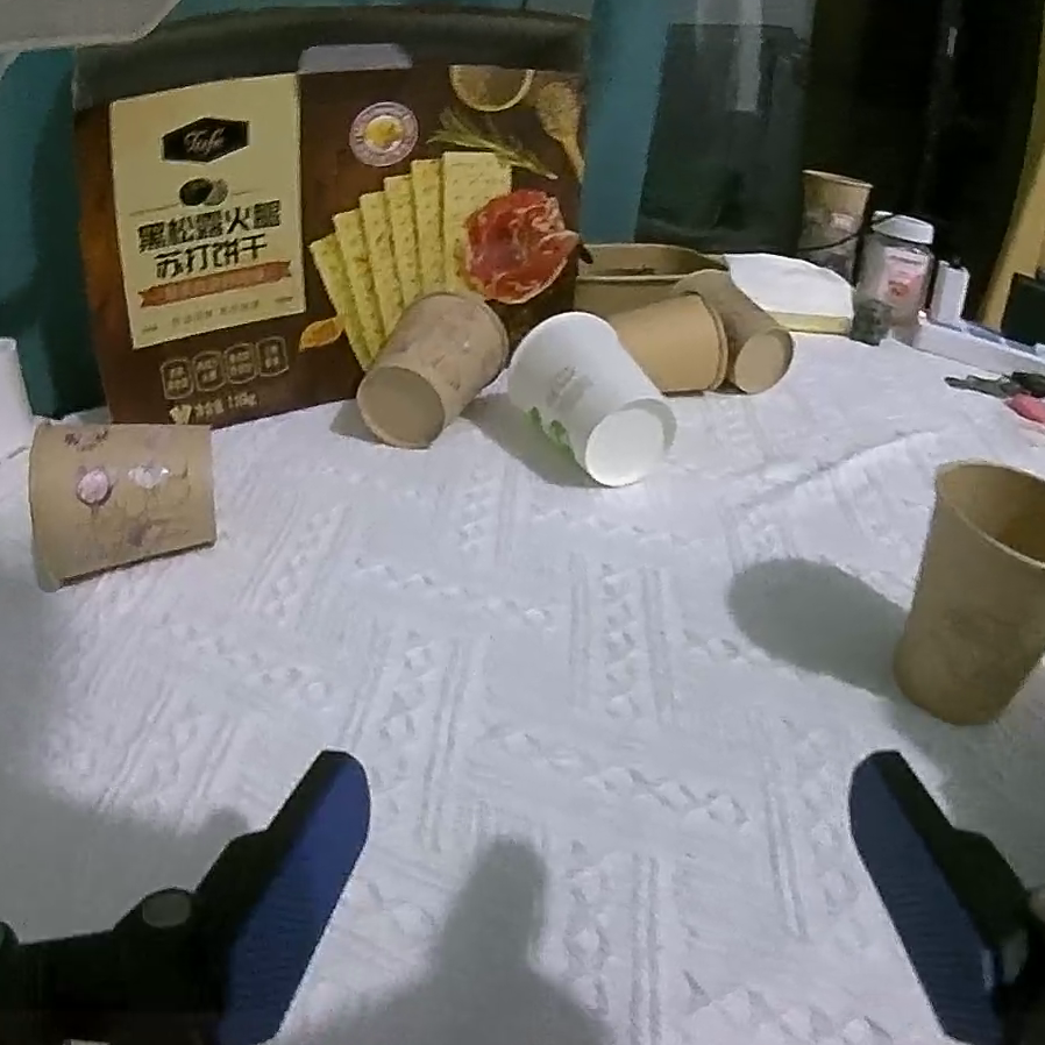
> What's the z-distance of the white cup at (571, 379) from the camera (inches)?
~14.0 in
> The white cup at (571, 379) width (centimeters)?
~5.9 cm
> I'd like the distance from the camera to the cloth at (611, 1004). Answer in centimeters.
~16.2 cm
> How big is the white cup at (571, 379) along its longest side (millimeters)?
~101 mm
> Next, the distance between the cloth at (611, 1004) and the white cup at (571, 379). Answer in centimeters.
~28.6 cm
